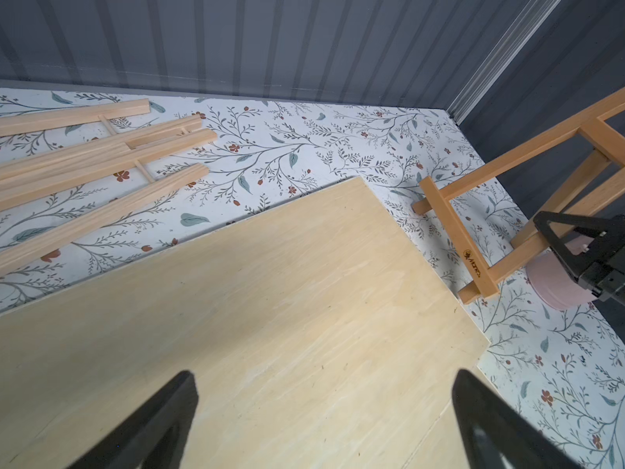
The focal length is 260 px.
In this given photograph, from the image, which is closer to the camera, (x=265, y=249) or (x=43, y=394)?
(x=43, y=394)

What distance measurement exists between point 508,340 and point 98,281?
0.520 metres

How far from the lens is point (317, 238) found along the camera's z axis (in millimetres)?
362

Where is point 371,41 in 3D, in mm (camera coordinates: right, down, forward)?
(111, -338, 486)

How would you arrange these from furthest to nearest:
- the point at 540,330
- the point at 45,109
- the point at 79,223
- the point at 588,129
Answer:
the point at 540,330
the point at 45,109
the point at 588,129
the point at 79,223

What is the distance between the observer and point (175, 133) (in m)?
0.376

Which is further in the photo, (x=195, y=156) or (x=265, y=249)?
(x=195, y=156)

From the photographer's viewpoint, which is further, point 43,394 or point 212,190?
point 212,190

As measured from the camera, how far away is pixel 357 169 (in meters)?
0.462

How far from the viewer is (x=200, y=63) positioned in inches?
16.90

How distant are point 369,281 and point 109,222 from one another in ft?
1.012

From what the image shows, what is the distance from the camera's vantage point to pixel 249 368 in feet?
0.862

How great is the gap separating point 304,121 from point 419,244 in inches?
11.33

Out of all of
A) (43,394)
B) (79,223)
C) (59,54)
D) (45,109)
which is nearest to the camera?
(43,394)

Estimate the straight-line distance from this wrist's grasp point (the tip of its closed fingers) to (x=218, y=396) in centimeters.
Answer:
19.6

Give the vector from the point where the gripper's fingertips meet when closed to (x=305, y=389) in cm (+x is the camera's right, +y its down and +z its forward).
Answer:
(-1.1, 9.7, 17.2)

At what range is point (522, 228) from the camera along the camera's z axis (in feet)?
1.547

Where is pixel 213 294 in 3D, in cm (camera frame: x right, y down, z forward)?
(-10.6, 6.1, 28.8)

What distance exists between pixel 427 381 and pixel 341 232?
0.200 m

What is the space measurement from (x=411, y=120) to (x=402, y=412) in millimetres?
551

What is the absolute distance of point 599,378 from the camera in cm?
39.2

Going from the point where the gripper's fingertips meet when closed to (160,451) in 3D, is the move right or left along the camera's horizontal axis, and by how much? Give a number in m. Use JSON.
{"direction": "left", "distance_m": 0.050}

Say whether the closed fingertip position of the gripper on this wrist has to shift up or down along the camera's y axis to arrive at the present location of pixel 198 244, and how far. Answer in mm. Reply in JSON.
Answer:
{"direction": "up", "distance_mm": 40}

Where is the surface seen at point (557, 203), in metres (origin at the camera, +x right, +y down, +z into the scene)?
(0.343, -0.041, 0.353)

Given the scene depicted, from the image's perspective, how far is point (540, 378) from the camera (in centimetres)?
36.0

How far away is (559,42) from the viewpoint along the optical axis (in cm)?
50.6

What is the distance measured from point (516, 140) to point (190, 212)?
0.707m
